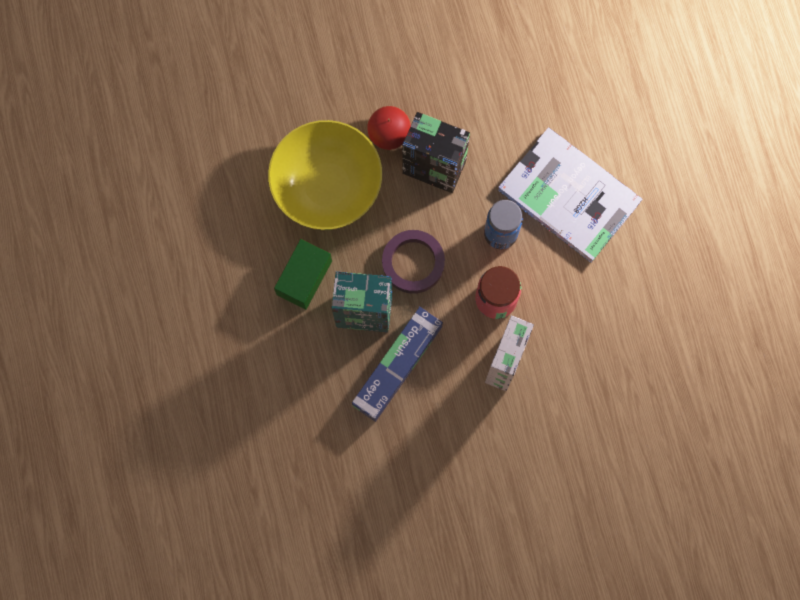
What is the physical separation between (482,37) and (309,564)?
988 mm

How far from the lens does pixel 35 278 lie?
247.3 cm

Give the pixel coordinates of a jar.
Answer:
(503, 224)

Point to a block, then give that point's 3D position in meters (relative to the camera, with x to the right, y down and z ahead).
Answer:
(303,274), at (-0.165, -0.044, 2.415)

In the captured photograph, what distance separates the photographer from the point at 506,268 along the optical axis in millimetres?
2367

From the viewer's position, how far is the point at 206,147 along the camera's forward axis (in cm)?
252.3

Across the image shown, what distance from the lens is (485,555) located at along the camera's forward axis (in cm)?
237.0

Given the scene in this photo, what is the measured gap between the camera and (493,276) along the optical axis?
2364mm

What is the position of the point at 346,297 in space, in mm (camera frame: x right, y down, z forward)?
(-87, -4, 2297)

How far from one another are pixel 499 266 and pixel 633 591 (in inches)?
23.09

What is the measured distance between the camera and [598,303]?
2461 millimetres

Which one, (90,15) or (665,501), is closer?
(665,501)

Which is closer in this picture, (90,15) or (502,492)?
(502,492)

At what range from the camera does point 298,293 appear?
2.408 metres

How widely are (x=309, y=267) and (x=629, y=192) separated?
57.7 centimetres

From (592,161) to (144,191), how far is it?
79.5 cm

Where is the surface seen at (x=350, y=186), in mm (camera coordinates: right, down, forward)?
(-88, -201, 2503)

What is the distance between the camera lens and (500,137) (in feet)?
8.286
